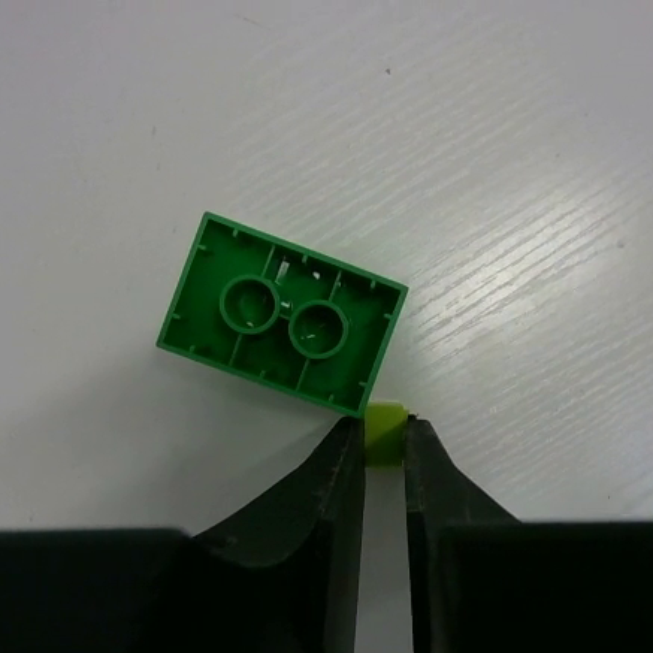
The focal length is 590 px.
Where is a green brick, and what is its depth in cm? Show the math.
Pixel: (281, 329)
Edge pixels: (182, 279), (382, 352)
Size in the image = sqrt((382 - 182)^2 + (352 - 279)^2) = 213 px
Physical size ≈ 4.6 cm
Depth = focal length * physical size / size in the image = 590 * 4.6 / 213 = 12.7 cm
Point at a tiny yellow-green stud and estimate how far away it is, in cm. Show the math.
Pixel: (386, 429)
Edge pixels: (387, 402), (387, 466)
Size in the image = 466 - 402 = 64 px
Physical size ≈ 1.6 cm
Depth = focal length * physical size / size in the image = 590 * 1.6 / 64 = 14.8 cm
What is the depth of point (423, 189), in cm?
14.9
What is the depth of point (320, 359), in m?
0.129
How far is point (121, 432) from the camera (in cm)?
14.4
